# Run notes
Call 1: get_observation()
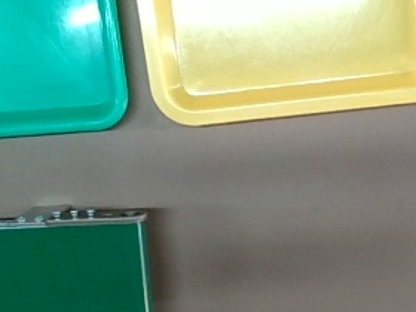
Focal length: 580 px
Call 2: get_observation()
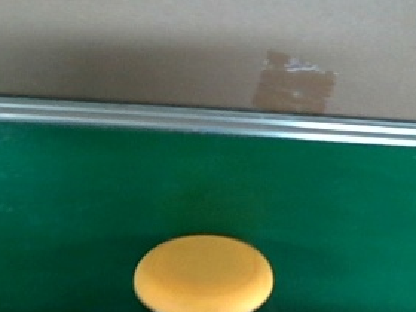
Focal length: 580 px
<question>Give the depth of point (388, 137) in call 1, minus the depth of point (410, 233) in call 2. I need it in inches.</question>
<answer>13.7</answer>
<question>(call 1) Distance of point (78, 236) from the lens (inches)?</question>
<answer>19.6</answer>
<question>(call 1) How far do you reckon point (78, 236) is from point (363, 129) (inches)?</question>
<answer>10.6</answer>
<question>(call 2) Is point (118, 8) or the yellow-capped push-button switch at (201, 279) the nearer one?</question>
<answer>yellow-capped push-button switch at (201, 279)</answer>
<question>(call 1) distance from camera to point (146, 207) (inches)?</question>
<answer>21.9</answer>
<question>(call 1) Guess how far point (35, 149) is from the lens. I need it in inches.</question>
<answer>22.0</answer>
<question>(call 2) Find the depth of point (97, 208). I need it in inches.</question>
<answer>6.8</answer>
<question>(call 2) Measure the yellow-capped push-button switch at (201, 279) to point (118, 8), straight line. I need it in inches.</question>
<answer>4.7</answer>
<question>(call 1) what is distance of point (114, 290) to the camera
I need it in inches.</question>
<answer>19.8</answer>
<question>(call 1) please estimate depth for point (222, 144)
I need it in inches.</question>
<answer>21.2</answer>
